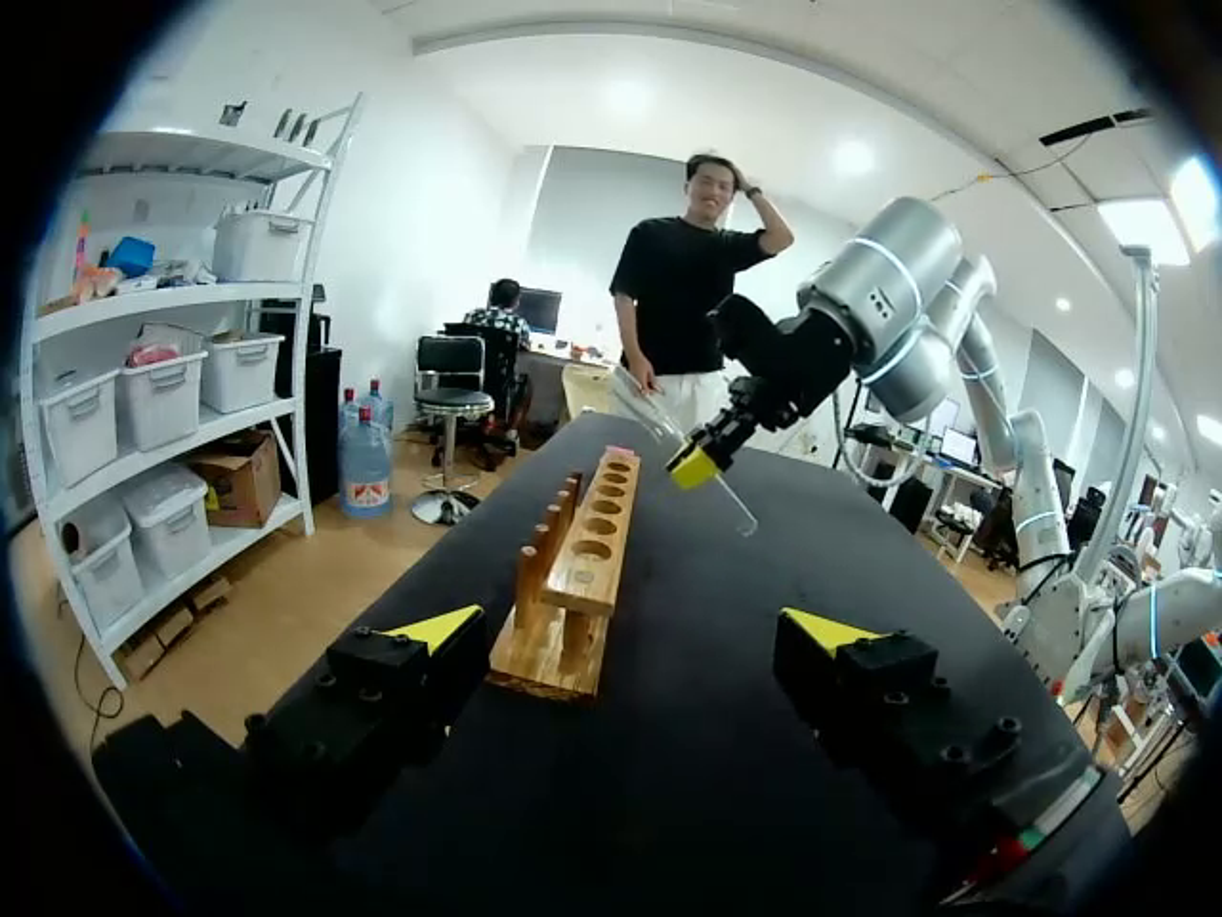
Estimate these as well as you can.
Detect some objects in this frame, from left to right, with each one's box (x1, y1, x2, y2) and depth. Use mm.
- blue plastic container: [340, 407, 391, 518]; 1454 mm
- black office chair: [412, 336, 495, 525]; 1683 mm
- black office chair: [445, 323, 529, 470]; 2358 mm
- wooden test tube rack: [487, 449, 640, 699]; 237 mm
- computer monitor: [517, 287, 561, 334]; 2602 mm
- computer monitor: [941, 426, 978, 464]; 2203 mm

